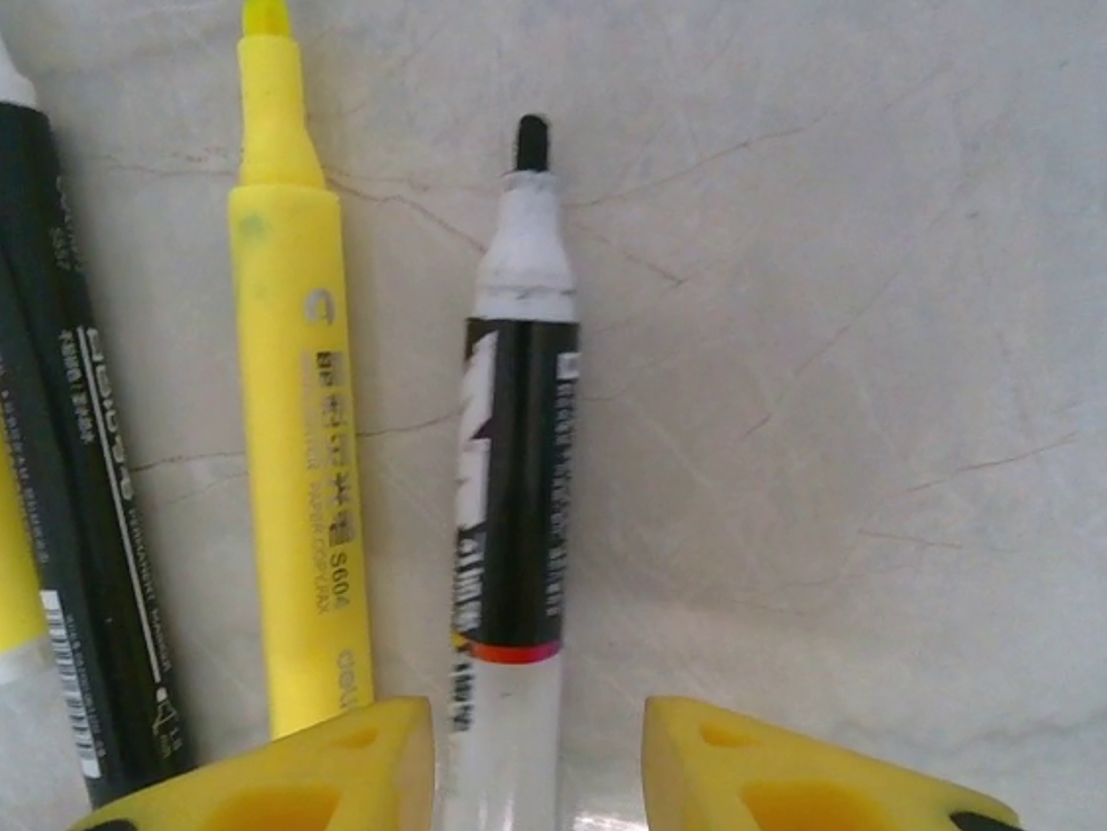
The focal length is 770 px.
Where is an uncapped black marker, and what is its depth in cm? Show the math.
Position in the image: (520, 463)
Opposite edges: (455, 512), (567, 518)
Apparent span = √((567 - 455)² + (518 - 512)²) = 112 px
Physical span ≈ 1.5 cm
Depth = focal length × physical span / apparent span = 770 × 1.5 / 112 = 10.3 cm
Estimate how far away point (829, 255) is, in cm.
10.1
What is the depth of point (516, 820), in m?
0.110
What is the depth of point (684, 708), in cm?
8.4
